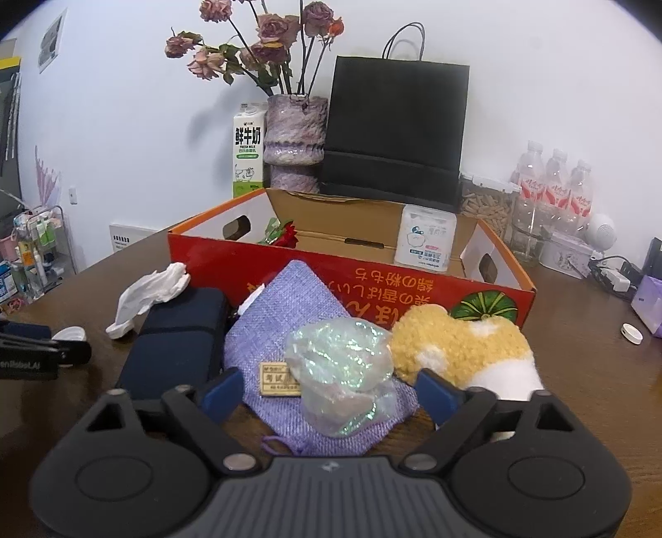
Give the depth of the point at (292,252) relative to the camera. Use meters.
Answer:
Its depth is about 0.237 m.
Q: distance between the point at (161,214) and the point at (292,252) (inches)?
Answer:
They're about 35.9 in apart.
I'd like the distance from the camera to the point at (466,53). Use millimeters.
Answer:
Approximately 440 mm.
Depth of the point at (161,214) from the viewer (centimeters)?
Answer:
It's about 91.6 cm away.
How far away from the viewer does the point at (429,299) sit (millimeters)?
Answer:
Roughly 229 mm.
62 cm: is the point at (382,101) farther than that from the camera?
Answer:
nope
